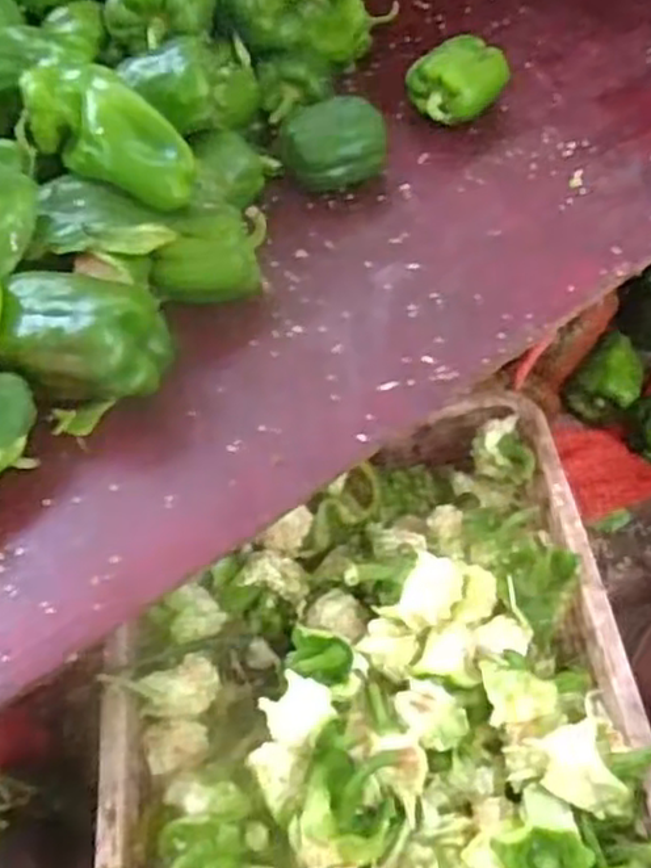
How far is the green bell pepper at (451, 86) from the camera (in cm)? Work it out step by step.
Endpoints: (417, 111), (503, 52)
Actual span ≈ 10.0 cm
Span in pixels = √((503 − 417)² + (111 − 52)²) = 104 px
Focal length ≈ 900 px
Distance = focal length × actual span / span in pixels = 900 × 10.0 / 104 = 86.5 cm
